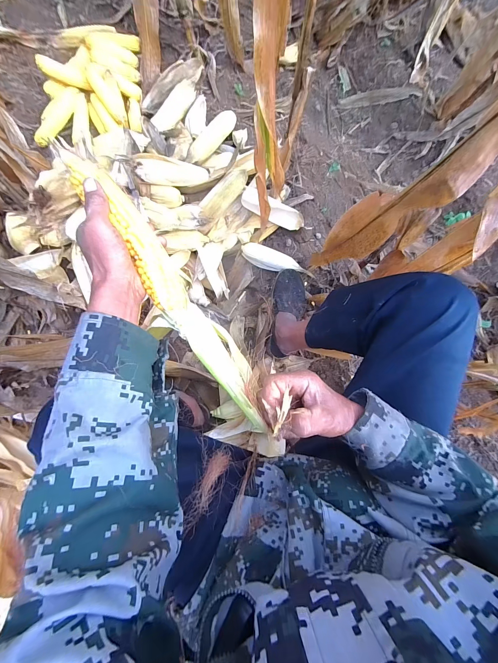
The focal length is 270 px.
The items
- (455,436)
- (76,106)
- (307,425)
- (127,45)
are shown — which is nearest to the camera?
(307,425)

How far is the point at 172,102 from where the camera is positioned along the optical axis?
931 mm

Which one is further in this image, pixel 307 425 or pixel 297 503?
pixel 297 503

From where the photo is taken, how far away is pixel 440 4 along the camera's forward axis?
99.3 cm

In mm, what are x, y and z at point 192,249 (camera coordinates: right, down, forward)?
(-174, -253, 827)

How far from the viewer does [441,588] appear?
18.1 cm

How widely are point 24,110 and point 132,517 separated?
4.444 ft

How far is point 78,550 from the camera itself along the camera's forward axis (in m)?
0.21

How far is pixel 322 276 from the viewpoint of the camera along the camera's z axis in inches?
34.80

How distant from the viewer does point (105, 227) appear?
0.29 m

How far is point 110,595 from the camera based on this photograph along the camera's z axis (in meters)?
0.20

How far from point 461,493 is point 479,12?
2154 mm

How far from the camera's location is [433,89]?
105.7 cm

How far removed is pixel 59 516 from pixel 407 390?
0.44 metres

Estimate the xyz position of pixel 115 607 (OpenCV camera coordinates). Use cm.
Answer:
(-9.7, 20.2, 19.5)

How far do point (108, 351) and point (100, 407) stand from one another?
5.6 centimetres

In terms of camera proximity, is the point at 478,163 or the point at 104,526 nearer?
the point at 104,526

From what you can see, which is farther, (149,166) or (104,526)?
(149,166)

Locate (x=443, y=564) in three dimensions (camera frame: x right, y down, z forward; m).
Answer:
(0.141, 0.168, 0.193)

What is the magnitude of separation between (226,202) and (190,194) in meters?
0.12

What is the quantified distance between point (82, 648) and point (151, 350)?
238mm

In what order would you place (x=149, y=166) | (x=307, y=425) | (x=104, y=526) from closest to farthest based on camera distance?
(x=104, y=526)
(x=307, y=425)
(x=149, y=166)

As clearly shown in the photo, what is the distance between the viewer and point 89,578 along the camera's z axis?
7.69 inches
